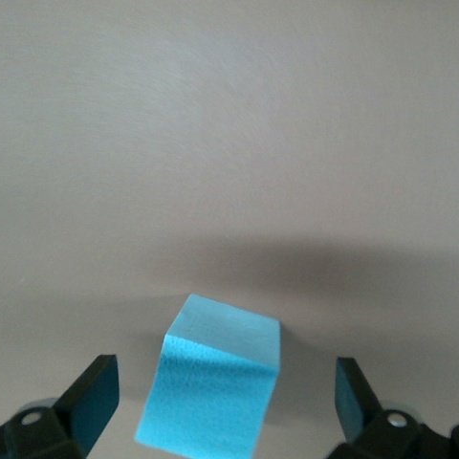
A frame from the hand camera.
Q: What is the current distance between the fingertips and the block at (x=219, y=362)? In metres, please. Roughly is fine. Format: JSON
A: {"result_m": 0.02}
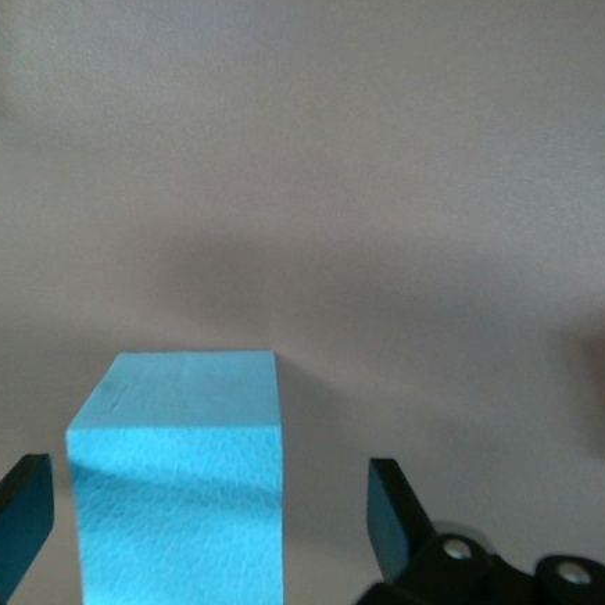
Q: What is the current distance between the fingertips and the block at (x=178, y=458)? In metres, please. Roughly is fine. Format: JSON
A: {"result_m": 0.02}
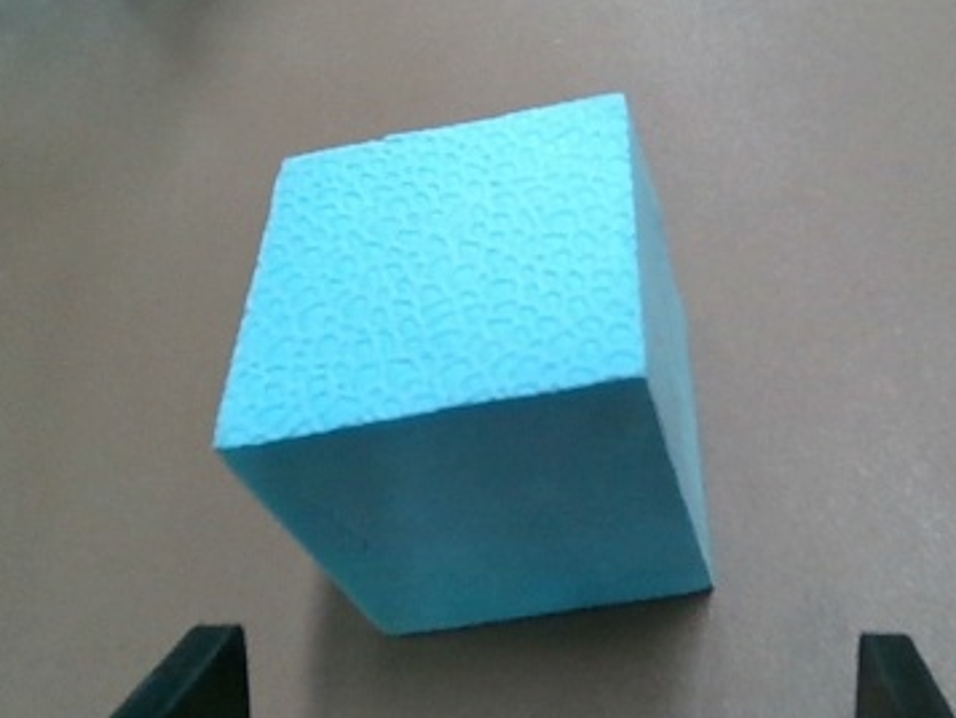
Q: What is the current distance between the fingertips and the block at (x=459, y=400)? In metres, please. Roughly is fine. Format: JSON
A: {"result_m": 0.05}
